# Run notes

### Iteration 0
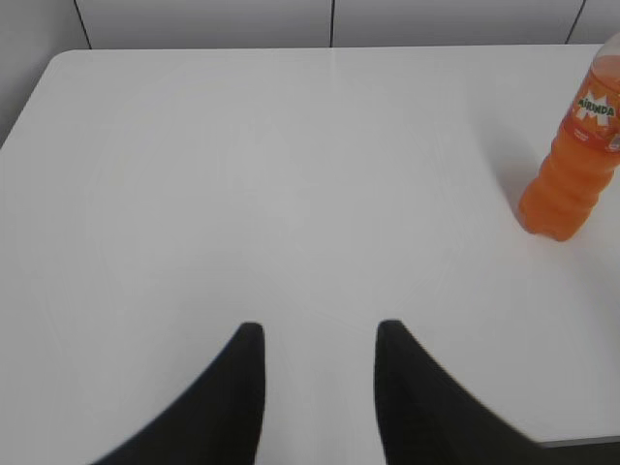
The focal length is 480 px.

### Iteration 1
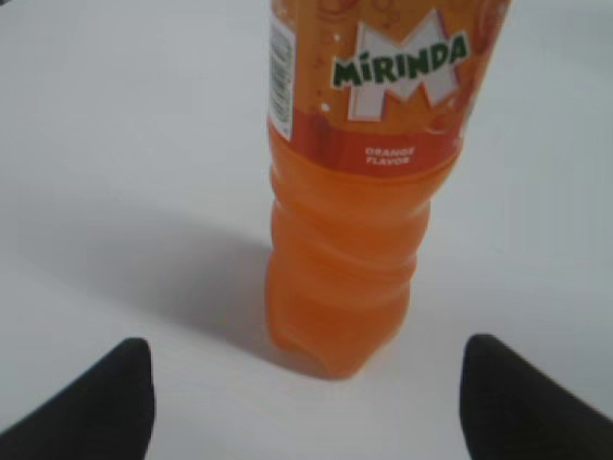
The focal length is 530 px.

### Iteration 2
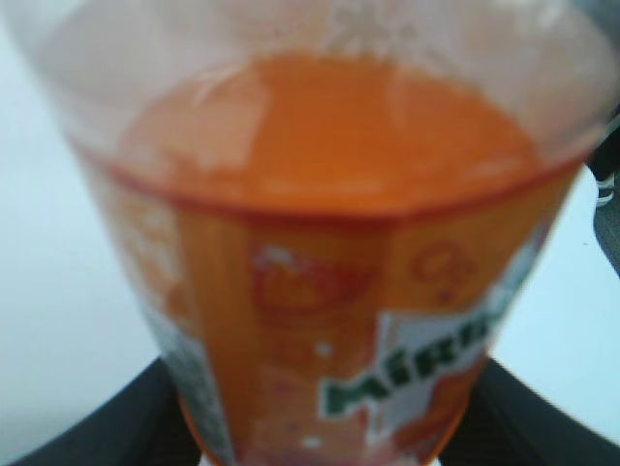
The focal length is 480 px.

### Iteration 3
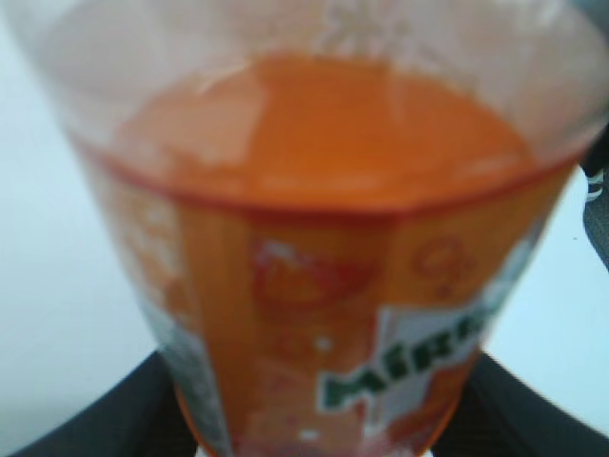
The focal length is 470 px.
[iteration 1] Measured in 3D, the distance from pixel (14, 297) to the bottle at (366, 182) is 181 mm.
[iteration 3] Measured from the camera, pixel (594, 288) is 206 mm away.
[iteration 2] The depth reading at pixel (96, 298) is 206 mm.
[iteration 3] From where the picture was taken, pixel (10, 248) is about 221 mm away.
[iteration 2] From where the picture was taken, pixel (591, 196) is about 250 mm away.
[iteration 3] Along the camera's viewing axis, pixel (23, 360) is 186 mm out.
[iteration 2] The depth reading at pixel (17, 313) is 202 mm.
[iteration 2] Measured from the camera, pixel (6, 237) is 228 mm away.
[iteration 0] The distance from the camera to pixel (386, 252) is 454 mm.
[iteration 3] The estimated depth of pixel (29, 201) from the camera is 238 mm.
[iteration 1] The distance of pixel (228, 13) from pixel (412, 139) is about 354 mm.
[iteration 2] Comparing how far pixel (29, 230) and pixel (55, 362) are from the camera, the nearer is pixel (55, 362).
